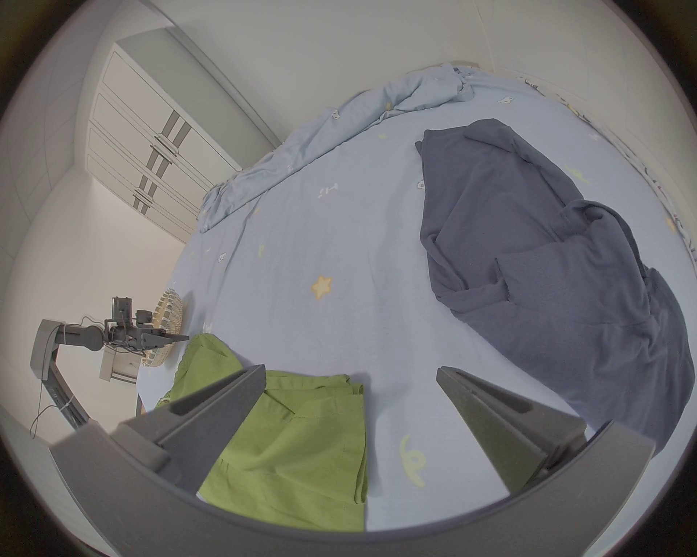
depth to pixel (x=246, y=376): 0.074 metres
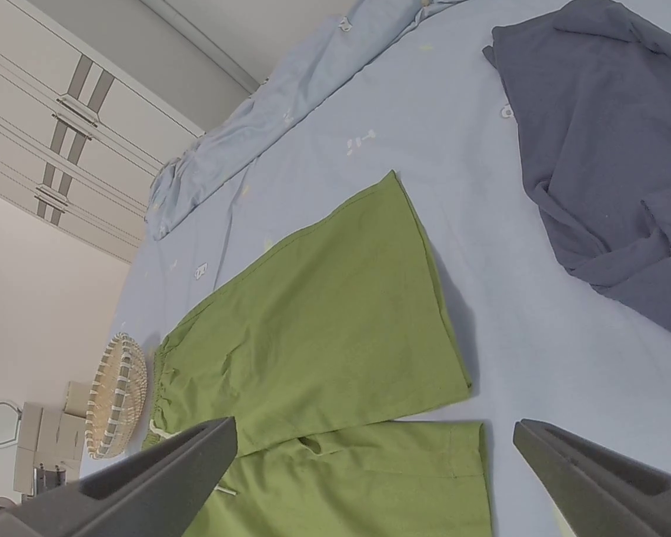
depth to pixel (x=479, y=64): 0.324 metres
